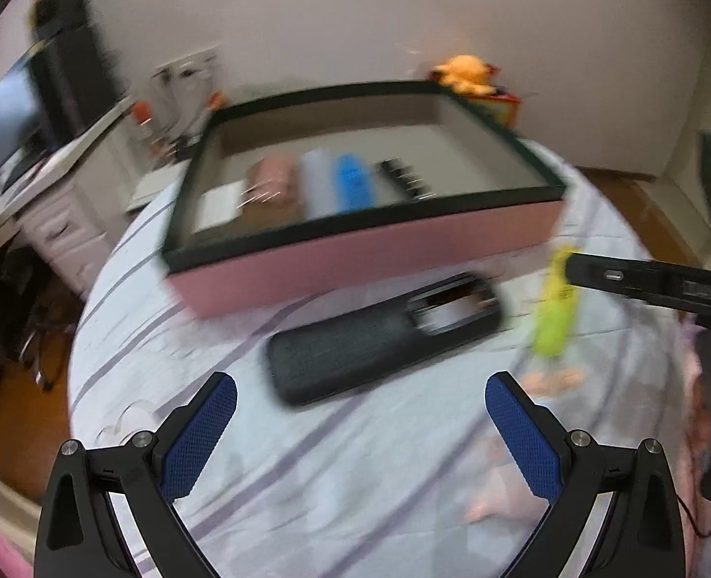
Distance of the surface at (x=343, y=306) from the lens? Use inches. About 7.4 inches.
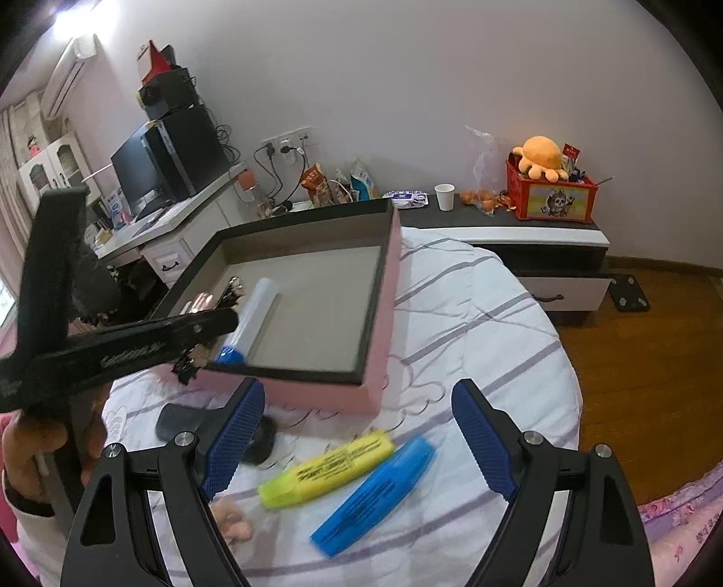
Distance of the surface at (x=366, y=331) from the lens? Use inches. About 7.3 inches.
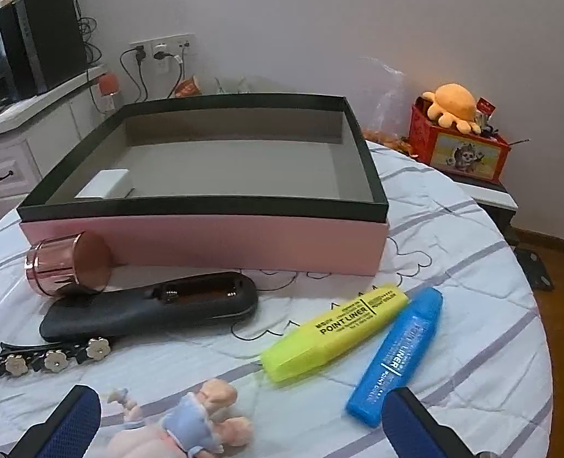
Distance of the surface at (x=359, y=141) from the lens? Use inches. About 11.7 inches.
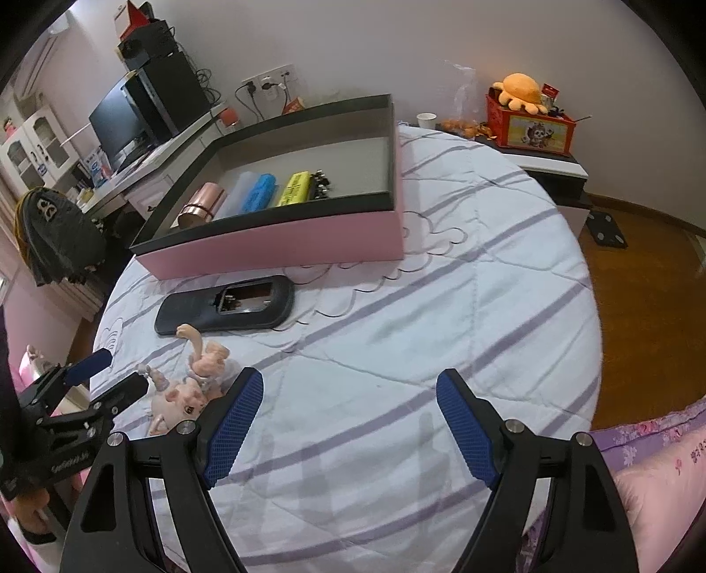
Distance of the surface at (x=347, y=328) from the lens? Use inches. About 6.9 inches.
